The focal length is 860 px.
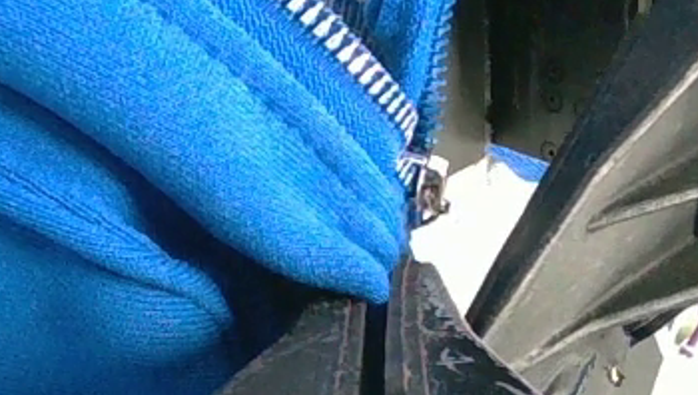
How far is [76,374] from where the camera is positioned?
4.95 inches

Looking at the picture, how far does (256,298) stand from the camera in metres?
0.128

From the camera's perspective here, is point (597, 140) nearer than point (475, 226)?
Yes

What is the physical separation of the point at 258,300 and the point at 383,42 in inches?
1.86

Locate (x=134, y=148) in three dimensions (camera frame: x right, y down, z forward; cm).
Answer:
(-2.7, -0.6, 11.1)

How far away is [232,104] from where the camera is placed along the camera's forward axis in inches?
4.46

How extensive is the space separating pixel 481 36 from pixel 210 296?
0.117 metres

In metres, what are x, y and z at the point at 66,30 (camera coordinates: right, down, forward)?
(-0.034, -0.020, 0.106)

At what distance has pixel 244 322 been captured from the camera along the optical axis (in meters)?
0.129

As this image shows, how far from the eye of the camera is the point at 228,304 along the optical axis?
0.128 metres

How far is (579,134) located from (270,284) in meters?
0.059

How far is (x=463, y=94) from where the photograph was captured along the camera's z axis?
21.4cm

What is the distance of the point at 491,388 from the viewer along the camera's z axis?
0.285ft

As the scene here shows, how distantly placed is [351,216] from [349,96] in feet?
0.058

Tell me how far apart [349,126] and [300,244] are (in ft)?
0.067

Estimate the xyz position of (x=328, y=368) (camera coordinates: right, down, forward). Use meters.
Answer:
(-0.002, 0.018, 0.093)

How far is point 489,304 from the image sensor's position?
0.142 m

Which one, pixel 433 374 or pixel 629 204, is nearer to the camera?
pixel 433 374

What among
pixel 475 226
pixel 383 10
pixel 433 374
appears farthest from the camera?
pixel 475 226

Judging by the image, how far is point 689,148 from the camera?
0.157 metres

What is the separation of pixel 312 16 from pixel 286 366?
52 mm

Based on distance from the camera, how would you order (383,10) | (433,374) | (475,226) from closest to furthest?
(433,374)
(383,10)
(475,226)
